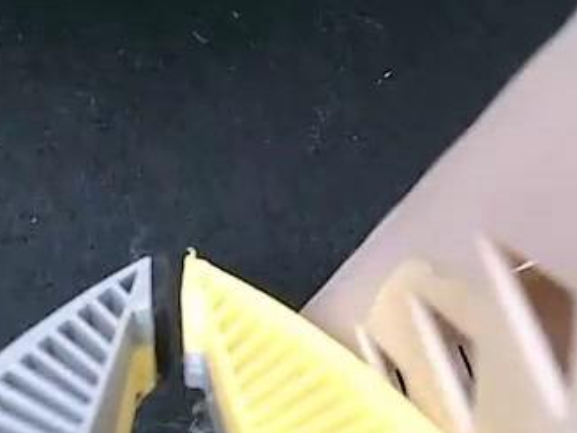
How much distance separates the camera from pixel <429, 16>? About 8.3 inches from the camera.
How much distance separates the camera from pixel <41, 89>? About 6.9 inches from the camera.
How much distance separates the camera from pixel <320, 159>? About 7.3 inches from the camera.
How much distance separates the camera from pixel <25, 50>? About 6.9 inches from the camera.
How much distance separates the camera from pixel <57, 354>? About 4.1 inches from the camera.
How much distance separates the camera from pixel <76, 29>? About 7.2 inches from the camera.
